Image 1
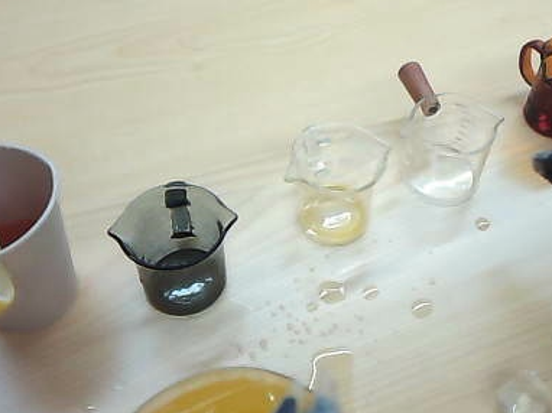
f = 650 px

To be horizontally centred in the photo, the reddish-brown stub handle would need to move left.
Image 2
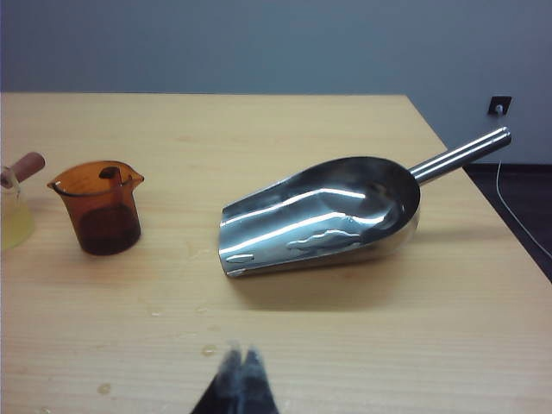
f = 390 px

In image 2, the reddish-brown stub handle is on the left.
